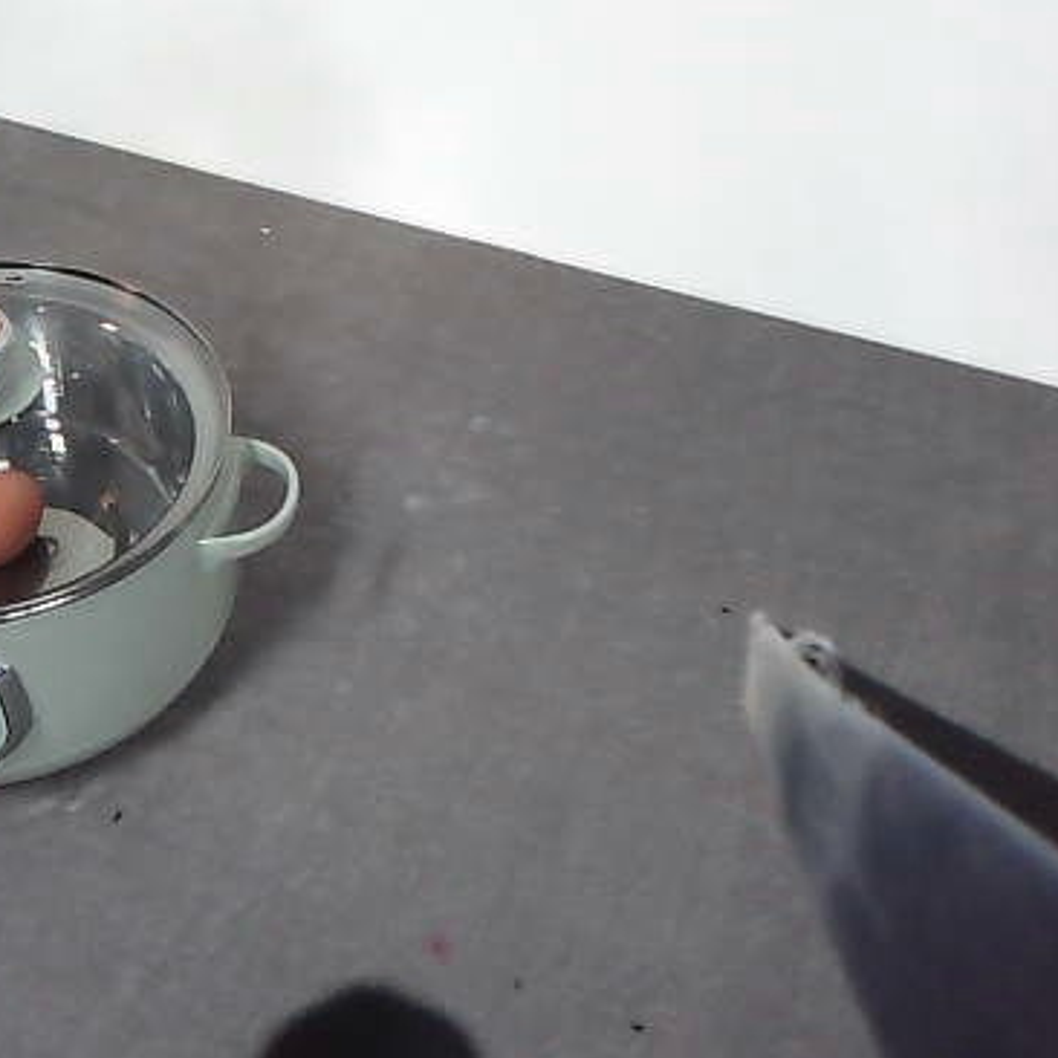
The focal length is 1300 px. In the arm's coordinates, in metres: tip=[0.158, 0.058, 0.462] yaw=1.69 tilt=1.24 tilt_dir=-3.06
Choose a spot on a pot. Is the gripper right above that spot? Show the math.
Pot: pixel (73, 654)
Where the gripper would land: below the image
Error right in the image ≈ -0.084 m
Error up in the image ≈ 0.266 m
Image right, in the arm's axes = (cos(yaw), sin(yaw)) = (cos(1.69), sin(1.69)) = (-0.119, 0.993)
Image up, in the arm's axes = (-sin(yaw), cos(yaw)) = (-0.993, -0.119)
Move = error right · image right + error up · image up = -0.084 · (-0.119, 0.993) + 0.266 · (-0.993, -0.119) = (-0.254, -0.115) m
Target = tip + move = (0.158, 0.058) + (-0.254, -0.115) = (-0.096, -0.057) m
Length of the move = √((-0.254)² + (-0.115)²) = 0.279 m
Lined up (within 0.02 m)? 0.279 ≥ 0.02, so no
